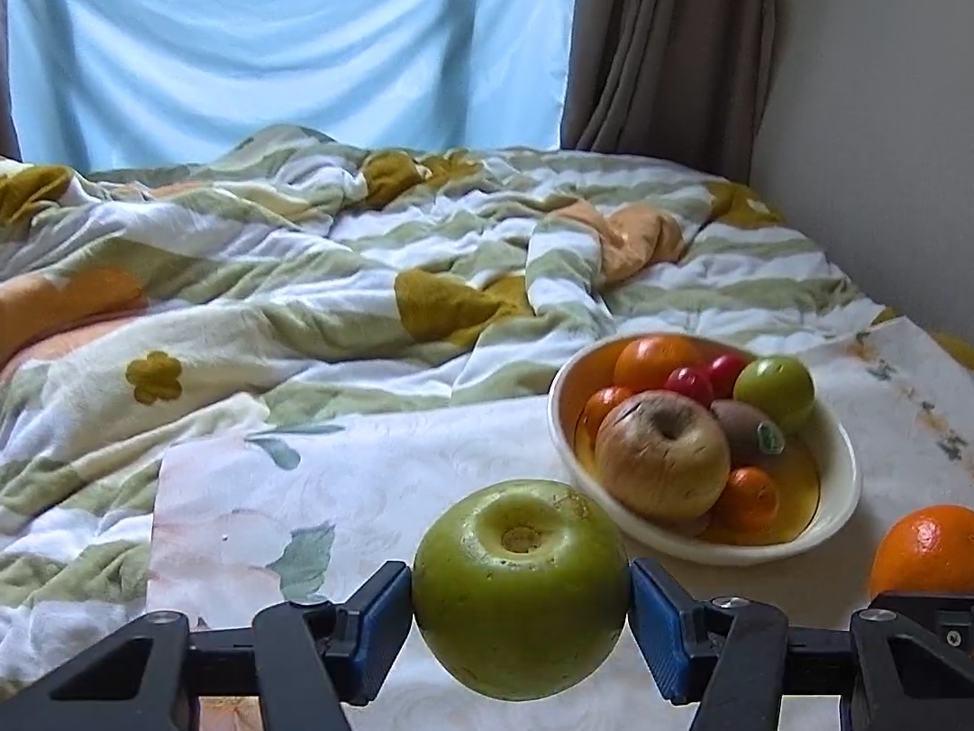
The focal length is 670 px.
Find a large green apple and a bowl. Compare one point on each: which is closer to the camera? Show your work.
Large green apple: at (519, 575), depth: about 12.9 cm
Bowl: at (589, 372), depth: about 43.4 cm
Comparison: 12.9 < 43.4
Answer: large green apple
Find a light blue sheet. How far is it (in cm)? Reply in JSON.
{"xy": [374, 14], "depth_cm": 126.2}
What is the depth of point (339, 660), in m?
0.103
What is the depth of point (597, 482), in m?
0.347
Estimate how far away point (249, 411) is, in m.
0.676
